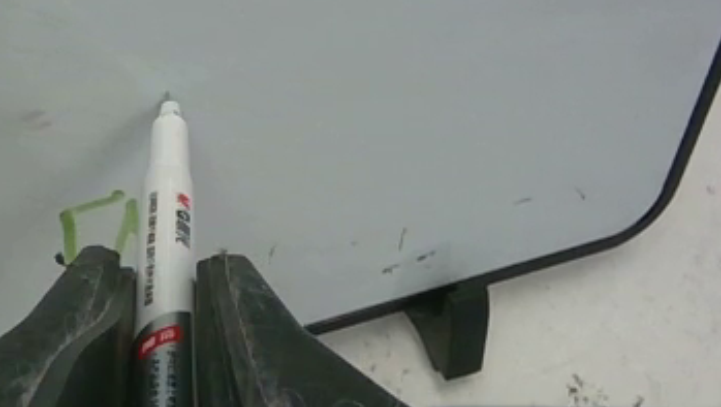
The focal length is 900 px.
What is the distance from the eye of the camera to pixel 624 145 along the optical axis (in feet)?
0.919

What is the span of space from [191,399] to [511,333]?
8.02 inches

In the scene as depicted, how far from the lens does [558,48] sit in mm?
236

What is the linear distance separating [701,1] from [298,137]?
11.3cm

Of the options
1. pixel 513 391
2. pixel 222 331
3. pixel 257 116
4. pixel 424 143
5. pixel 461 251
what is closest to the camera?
pixel 222 331

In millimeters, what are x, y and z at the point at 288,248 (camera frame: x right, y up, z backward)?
(-20, -12, -241)

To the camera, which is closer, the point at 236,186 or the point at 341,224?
the point at 236,186

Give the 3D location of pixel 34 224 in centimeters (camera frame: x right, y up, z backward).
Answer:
(-7.3, -0.5, -19.4)

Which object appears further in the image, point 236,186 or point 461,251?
point 461,251

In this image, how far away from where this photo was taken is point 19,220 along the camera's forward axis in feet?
0.629

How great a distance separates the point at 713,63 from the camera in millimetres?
272

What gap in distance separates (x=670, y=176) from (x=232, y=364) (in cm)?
23.7

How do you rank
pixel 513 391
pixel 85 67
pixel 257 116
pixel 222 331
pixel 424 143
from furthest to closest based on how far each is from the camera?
pixel 513 391 > pixel 424 143 > pixel 257 116 > pixel 85 67 > pixel 222 331

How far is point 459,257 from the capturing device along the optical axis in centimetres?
28.1

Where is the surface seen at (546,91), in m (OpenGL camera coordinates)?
(0.047, 0.029, -0.246)

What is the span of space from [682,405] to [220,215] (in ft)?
0.575

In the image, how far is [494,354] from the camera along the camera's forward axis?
305mm

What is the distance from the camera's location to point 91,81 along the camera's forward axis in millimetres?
176

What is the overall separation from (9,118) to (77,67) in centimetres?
1.8

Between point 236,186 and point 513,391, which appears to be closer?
point 236,186

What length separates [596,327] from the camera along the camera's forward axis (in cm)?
31.9

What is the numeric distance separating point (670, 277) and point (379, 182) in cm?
14.1

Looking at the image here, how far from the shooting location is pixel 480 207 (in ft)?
0.879
